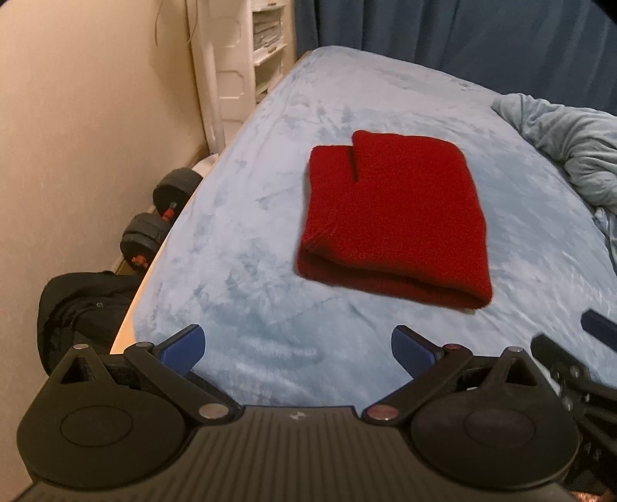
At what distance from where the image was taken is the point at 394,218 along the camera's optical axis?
1.127 feet

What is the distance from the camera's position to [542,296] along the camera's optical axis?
36.6 centimetres

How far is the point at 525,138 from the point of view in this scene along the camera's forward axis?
0.772 meters

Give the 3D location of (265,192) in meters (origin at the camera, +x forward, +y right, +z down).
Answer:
(0.456, -0.057, -0.110)

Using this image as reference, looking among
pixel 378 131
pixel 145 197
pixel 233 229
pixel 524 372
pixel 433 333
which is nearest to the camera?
pixel 524 372

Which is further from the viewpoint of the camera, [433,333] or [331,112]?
[331,112]

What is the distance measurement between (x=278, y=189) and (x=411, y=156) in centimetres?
22.3

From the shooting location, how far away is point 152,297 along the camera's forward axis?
1.086 feet

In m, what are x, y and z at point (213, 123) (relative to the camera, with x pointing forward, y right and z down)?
(0.958, -0.327, -0.513)

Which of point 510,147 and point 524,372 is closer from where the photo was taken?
point 524,372

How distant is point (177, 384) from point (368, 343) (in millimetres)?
272

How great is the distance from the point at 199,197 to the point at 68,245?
1.572 feet

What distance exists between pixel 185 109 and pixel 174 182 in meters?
0.367

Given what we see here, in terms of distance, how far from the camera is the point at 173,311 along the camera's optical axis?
316 millimetres

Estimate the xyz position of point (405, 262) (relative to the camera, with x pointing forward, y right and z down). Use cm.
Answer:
(31.6, 12.1, 0.3)

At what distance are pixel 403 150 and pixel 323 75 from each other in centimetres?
65.6

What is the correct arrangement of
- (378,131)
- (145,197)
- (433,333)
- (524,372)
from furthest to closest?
(145,197) → (378,131) → (433,333) → (524,372)

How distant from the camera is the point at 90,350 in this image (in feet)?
0.257

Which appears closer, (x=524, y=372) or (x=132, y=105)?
(x=524, y=372)

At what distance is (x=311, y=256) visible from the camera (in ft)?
1.150

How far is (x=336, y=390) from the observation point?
280mm

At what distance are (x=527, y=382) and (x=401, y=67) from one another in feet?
4.566

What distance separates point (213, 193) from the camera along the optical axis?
0.456m
